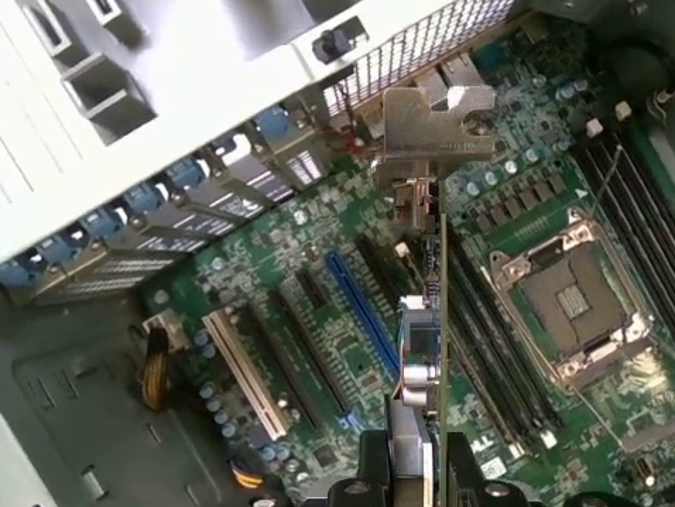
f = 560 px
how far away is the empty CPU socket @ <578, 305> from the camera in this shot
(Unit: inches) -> 13.1 inches.
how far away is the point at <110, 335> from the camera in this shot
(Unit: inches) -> 12.2 inches.
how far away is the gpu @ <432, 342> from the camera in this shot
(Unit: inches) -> 5.6 inches.
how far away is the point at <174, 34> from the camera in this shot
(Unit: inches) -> 14.6 inches.
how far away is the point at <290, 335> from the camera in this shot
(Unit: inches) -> 13.5 inches.
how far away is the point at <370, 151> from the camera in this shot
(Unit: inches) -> 13.4 inches.
